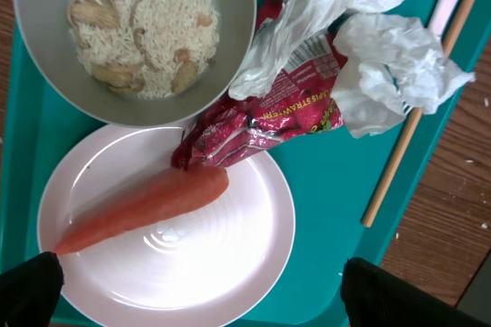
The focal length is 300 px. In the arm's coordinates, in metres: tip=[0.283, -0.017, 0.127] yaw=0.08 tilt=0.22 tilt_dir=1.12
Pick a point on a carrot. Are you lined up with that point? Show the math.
Carrot: pixel (180, 191)
Where the gripper would land: (183, 175)
Error right in the image ≈ -0.002 m
Error up in the image ≈ -0.010 m
Image right, in the arm's axes = (cos(yaw), sin(yaw)) = (cos(0.08), sin(0.08)) = (0.997, 0.080)
Image up, in the arm's axes = (-sin(yaw), cos(yaw)) = (-0.080, 0.997)
Move = error right × image right + error up × image up = -0.002 × (0.997, 0.080) + (-0.010) × (-0.080, 0.997) = (-0.001, -0.010) m
Target = tip + move = (0.283, -0.017) + (-0.001, -0.010) = (0.282, -0.027) m
Length of the move = √((-0.001)² + (-0.010)²) = 0.010 m
Lined up (within 0.02 m)? 0.010 < 0.02, so yes
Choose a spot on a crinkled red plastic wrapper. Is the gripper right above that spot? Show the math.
Crinkled red plastic wrapper: pixel (241, 127)
Where the gripper would land: (183, 175)
Error right in the image ≈ 0.032 m
Error up in the image ≈ 0.035 m
Image right, in the arm's axes = (cos(yaw), sin(yaw)) = (cos(0.08), sin(0.08)) = (0.997, 0.080)
Image up, in the arm's axes = (-sin(yaw), cos(yaw)) = (-0.080, 0.997)
Move = error right × image right + error up × image up = 0.032 × (0.997, 0.080) + 0.035 × (-0.080, 0.997) = (0.029, 0.037) m
Target = tip + move = (0.283, -0.017) + (0.029, 0.037) = (0.312, 0.020) m
Length of the move = √(0.029² + 0.037²) = 0.047 m
Lined up (within 0.02 m)? 0.047 ≥ 0.02, so no
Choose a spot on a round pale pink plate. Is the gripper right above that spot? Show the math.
Round pale pink plate: pixel (182, 272)
Where the gripper would land: (183, 175)
Error right in the image ≈ 0.000 m
Error up in the image ≈ -0.094 m
Image right, in the arm's axes = (cos(yaw), sin(yaw)) = (cos(0.08), sin(0.08)) = (0.997, 0.080)
Image up, in the arm's axes = (-sin(yaw), cos(yaw)) = (-0.080, 0.997)
Move = error right × image right + error up × image up = 0.000 × (0.997, 0.080) + (-0.094) × (-0.080, 0.997) = (0.008, -0.094) m
Target = tip + move = (0.283, -0.017) + (0.008, -0.094) = (0.291, -0.111) m
Length of the move = √(0.008² + (-0.094)²) = 0.094 m
Lined up (within 0.02 m)? 0.094 ≥ 0.02, so no
